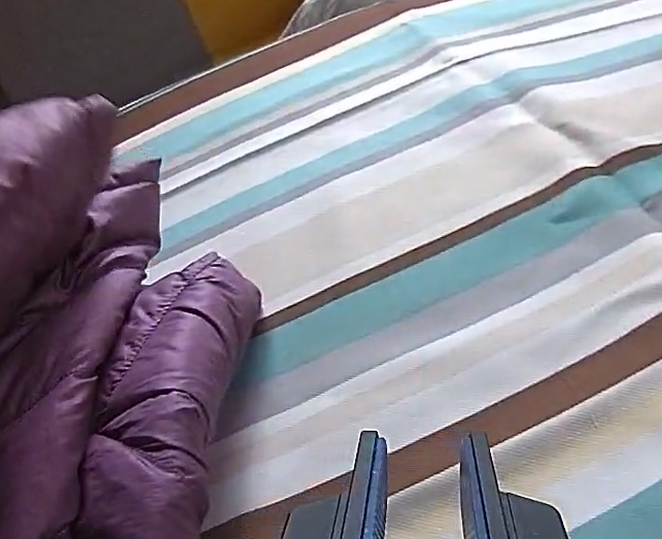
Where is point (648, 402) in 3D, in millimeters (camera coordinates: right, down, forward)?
(90, 38, 161)

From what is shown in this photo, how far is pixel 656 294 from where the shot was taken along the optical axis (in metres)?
0.187

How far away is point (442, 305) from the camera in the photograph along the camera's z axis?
21.7 cm

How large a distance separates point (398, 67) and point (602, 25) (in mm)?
126

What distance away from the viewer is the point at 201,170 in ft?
1.131

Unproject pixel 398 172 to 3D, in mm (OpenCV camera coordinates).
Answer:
(30, -44, 282)

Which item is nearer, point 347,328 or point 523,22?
point 347,328

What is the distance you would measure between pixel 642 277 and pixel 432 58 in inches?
8.04

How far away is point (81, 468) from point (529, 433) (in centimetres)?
12.9

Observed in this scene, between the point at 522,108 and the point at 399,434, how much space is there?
0.177 meters

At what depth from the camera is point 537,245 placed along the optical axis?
0.222 meters

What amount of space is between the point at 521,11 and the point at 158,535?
35.5cm

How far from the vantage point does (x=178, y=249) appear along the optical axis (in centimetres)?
29.5

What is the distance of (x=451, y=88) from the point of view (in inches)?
12.55

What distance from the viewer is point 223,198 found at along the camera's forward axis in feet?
1.031

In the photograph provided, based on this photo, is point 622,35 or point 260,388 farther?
point 622,35

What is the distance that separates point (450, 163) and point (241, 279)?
10.7 centimetres

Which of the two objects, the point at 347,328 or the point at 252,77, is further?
the point at 252,77

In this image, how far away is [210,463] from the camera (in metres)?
0.201

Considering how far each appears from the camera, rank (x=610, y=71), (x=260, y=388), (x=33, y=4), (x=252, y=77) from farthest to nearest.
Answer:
(x=33, y=4) > (x=252, y=77) > (x=610, y=71) > (x=260, y=388)

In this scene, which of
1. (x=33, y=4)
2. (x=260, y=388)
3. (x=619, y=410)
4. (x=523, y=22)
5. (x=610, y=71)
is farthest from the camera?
(x=33, y=4)

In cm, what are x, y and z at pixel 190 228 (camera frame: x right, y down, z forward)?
(-6.9, -2.0, 30.5)

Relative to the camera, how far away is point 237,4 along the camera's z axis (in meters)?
1.011
